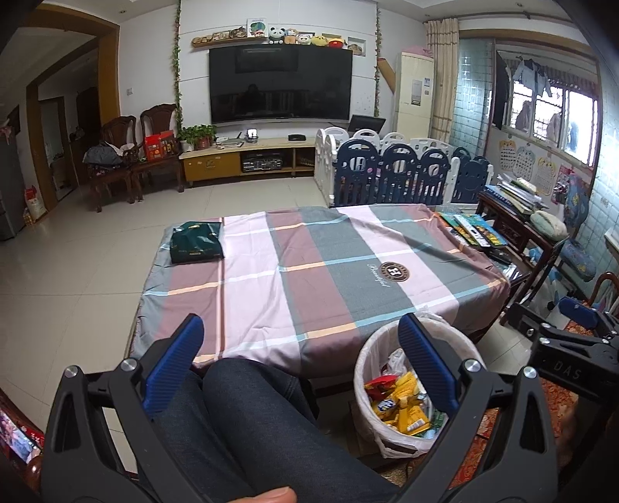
Q: Tell which is farther away: point <384, 266> or point <207, 389>.
A: Point <384, 266>.
Q: Tell which is farther away: point <183, 265> or point <257, 301>.
A: Point <183, 265>.
Q: Tell which is farther away: point <257, 77> or point <493, 245>.
A: Point <257, 77>.
Q: Would point <163, 227> be more than 380cm from the camera in this shot? Return a boolean.
A: False
Q: how far is point <163, 227> from point <493, 245> in real life
A: 214.3cm.
